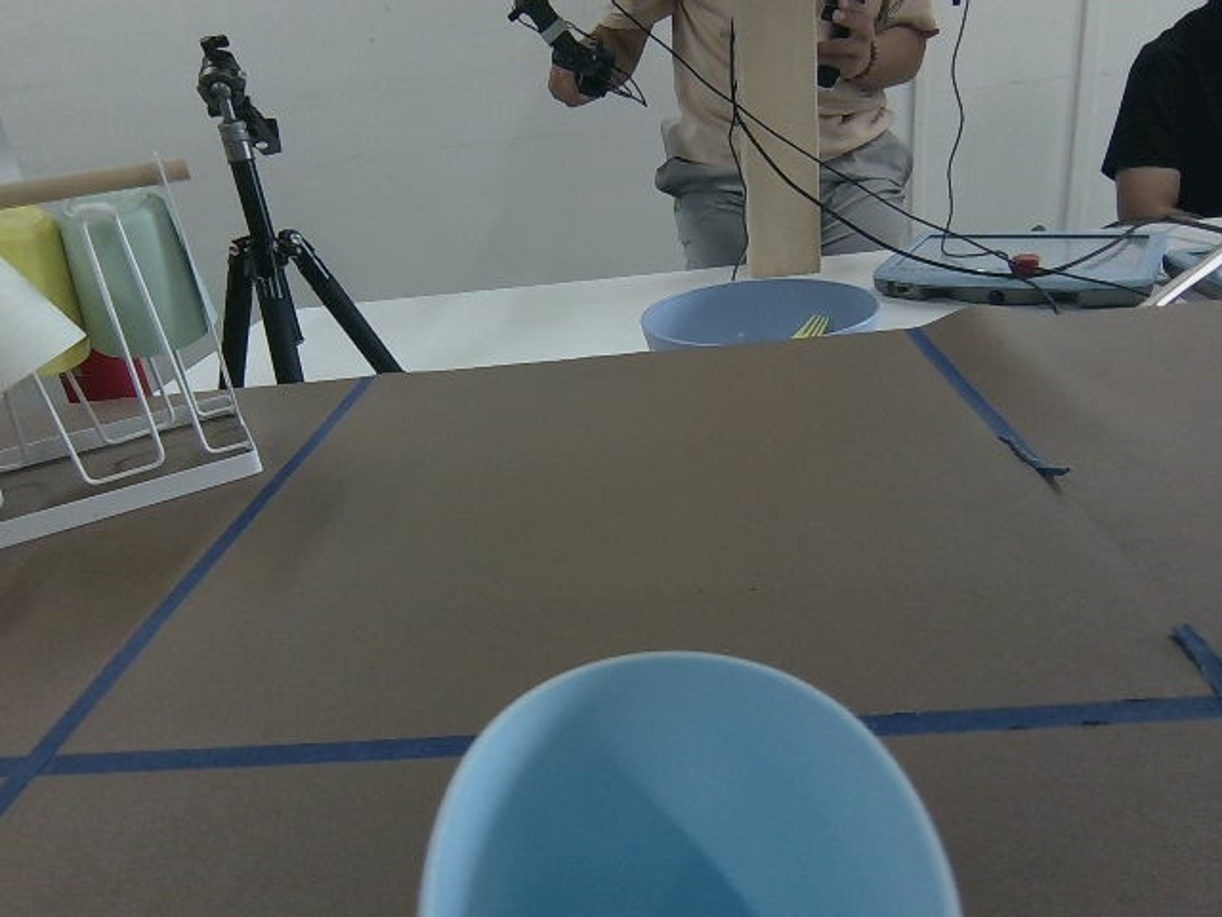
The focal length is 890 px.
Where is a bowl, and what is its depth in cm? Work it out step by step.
Location: (749, 310)
Opposite edges: (641, 320), (877, 301)
Size in the image = √((877 - 641)² + (320 - 301)²) = 237 px
Actual size ≈ 19.8 cm
Depth = focal length · actual size / size in the image = 890 · 19.8 / 237 = 74.4 cm
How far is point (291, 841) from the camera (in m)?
0.27
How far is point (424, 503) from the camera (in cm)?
46.4
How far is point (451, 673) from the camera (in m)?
0.33
